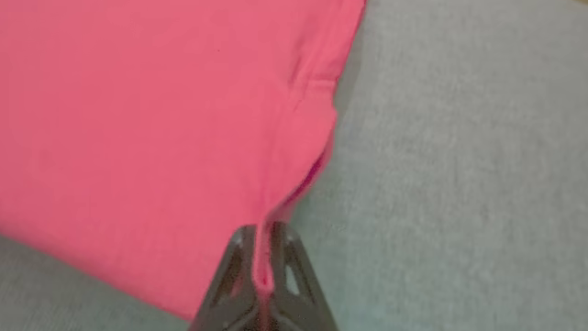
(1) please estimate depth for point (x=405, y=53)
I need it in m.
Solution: roughly 0.235 m
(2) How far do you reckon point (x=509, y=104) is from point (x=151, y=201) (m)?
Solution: roughly 0.182 m
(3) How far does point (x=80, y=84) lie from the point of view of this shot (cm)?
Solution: roughly 16.3 cm
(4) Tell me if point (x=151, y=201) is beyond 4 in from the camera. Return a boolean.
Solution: true
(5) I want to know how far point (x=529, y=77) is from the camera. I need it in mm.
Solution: roughly 250 mm
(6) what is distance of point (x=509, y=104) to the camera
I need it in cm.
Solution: roughly 23.4 cm
